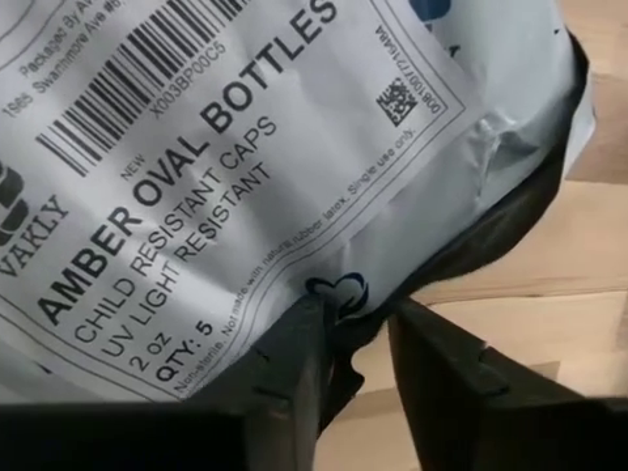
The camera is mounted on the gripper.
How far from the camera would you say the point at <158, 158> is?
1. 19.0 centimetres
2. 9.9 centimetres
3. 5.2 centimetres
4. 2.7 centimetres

2

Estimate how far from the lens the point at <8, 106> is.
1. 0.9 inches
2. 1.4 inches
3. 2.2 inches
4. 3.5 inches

4

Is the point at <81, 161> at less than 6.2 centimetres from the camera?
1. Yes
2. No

2

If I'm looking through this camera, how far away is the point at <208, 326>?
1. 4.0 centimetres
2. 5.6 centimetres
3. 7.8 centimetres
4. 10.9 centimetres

4

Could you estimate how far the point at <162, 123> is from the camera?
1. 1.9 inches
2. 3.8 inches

2

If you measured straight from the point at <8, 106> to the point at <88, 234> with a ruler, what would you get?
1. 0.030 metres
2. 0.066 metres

1

